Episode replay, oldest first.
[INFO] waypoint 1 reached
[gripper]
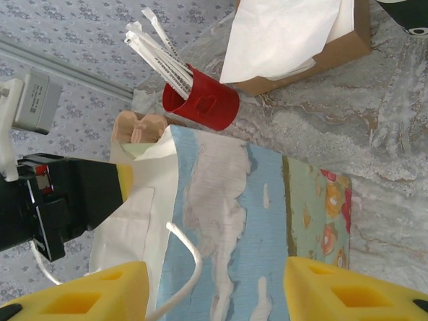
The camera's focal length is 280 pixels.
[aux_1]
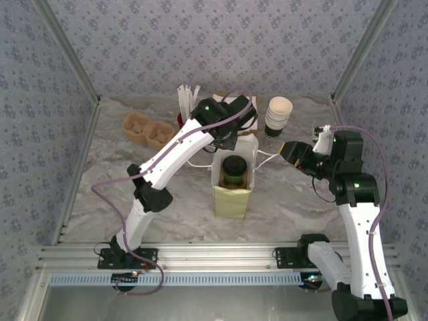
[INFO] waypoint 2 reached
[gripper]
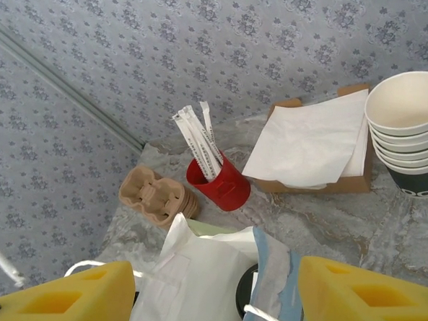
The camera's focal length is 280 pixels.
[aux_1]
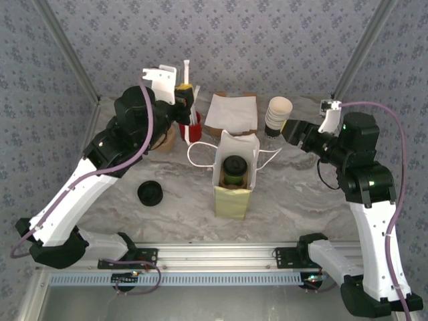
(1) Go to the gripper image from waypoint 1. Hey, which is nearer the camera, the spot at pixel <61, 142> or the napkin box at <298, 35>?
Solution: napkin box at <298, 35>
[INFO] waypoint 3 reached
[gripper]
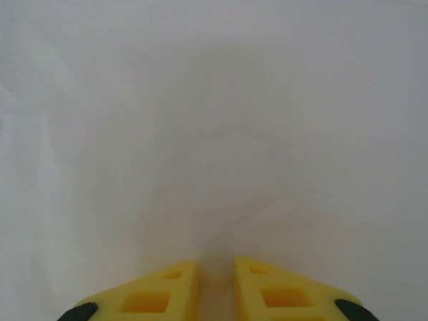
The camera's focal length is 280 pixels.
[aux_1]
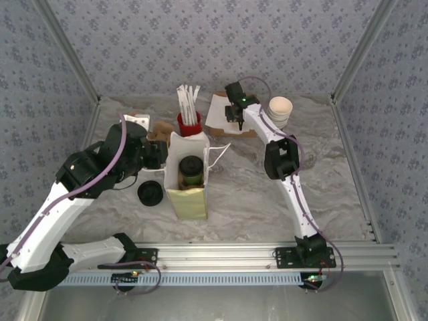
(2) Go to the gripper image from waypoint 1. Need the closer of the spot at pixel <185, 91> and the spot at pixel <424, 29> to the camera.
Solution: spot at pixel <424, 29>
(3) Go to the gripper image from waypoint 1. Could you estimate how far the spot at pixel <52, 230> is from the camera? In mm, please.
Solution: 186
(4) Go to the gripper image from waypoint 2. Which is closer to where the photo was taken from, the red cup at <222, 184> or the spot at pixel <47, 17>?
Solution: red cup at <222, 184>
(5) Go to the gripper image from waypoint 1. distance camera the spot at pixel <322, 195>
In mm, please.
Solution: 300
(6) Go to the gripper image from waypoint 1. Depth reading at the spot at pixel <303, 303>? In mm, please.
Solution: 75
